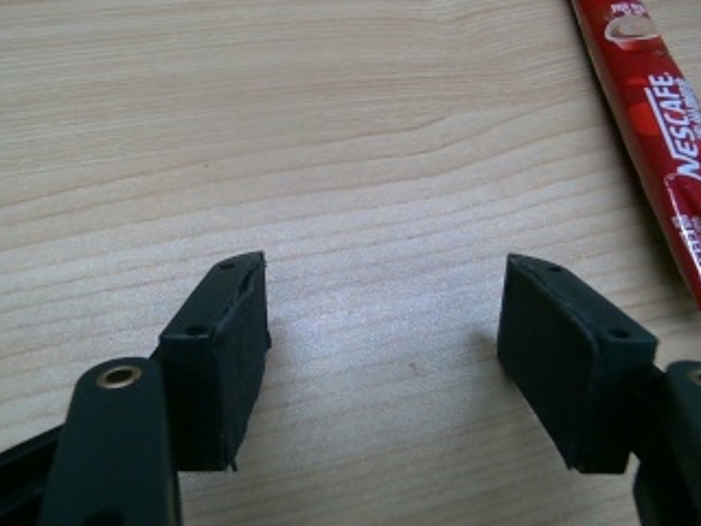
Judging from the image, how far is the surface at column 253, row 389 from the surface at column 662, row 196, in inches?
~4.2 in

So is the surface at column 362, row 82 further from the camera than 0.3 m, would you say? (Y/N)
N

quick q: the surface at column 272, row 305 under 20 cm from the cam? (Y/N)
Y

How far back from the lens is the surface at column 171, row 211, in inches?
~5.1 in

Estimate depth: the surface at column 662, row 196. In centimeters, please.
~11.8 cm

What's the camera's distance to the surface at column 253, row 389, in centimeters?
~8.4 cm

